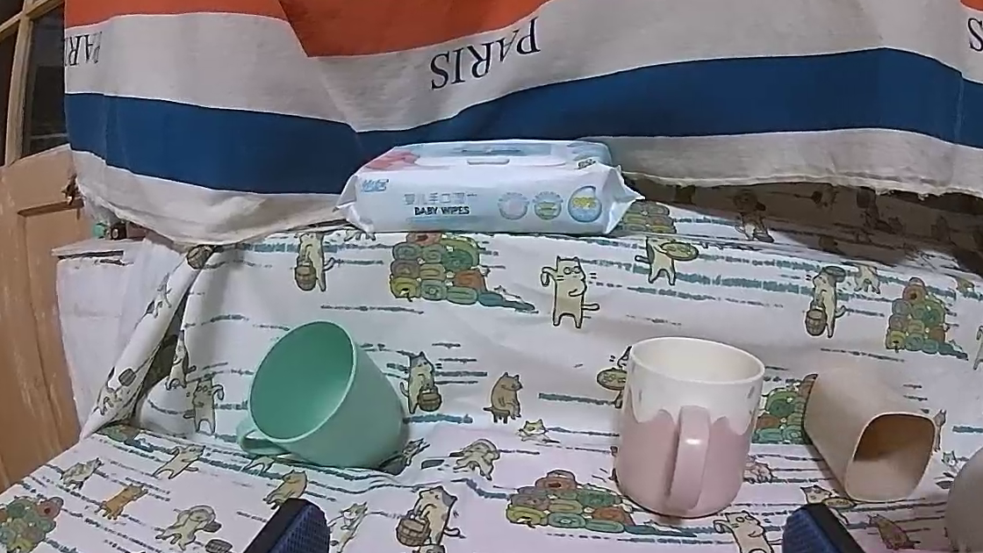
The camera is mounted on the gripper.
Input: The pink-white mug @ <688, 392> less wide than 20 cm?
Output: Yes.
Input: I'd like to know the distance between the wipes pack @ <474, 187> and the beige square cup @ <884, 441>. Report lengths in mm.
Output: About 367 mm.
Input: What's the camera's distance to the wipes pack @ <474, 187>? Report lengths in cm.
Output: About 37.0 cm.
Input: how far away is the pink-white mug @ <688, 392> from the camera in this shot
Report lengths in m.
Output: About 0.286 m.
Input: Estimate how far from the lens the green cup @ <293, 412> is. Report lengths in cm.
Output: About 35.8 cm.
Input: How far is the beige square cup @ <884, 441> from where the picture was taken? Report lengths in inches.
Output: About 14.3 in.
